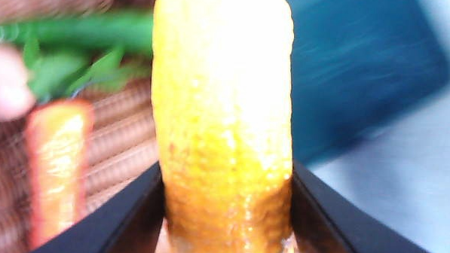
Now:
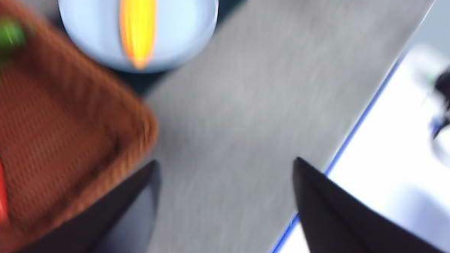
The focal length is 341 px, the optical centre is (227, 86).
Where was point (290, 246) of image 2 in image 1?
out of view
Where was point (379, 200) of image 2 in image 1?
out of view
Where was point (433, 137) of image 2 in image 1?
out of view
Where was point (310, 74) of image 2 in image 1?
out of view
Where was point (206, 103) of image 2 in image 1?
hidden
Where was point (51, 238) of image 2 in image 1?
on the gripper
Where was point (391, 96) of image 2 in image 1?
out of view
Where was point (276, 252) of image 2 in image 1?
out of view
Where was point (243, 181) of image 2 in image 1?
out of view
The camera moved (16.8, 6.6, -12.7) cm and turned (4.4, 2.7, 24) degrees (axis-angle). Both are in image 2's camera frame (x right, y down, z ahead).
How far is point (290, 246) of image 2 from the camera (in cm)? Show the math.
Match in image 1: out of view, so can't triangulate
Estimated depth ≈ 39.0 cm
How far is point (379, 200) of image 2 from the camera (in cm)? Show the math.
Match in image 1: out of view, so can't triangulate
Estimated depth ≈ 42.5 cm
